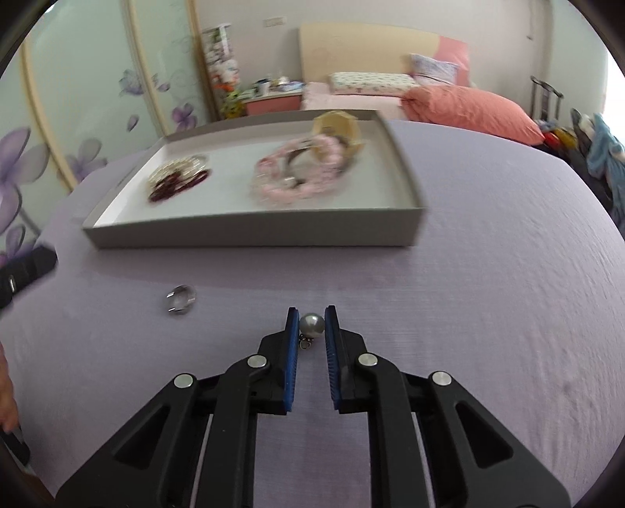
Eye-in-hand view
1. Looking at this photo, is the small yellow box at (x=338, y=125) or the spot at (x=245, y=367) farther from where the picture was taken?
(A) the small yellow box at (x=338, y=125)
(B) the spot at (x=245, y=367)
(A) the small yellow box at (x=338, y=125)
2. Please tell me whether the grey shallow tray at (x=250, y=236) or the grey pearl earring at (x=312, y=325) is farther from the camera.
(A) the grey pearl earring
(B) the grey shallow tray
(B) the grey shallow tray
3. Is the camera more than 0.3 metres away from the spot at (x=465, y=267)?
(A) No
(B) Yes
(A) No
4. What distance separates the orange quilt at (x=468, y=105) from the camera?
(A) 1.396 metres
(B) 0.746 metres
(B) 0.746 metres
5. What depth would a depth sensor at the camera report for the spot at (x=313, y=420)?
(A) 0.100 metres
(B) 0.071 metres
(A) 0.100 metres
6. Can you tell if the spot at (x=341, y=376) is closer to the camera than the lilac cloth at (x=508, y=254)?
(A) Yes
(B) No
(A) Yes
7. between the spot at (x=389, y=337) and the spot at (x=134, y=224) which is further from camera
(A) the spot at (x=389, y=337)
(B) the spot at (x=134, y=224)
(B) the spot at (x=134, y=224)
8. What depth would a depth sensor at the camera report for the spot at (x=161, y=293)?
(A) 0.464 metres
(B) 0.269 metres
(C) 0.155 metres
(C) 0.155 metres
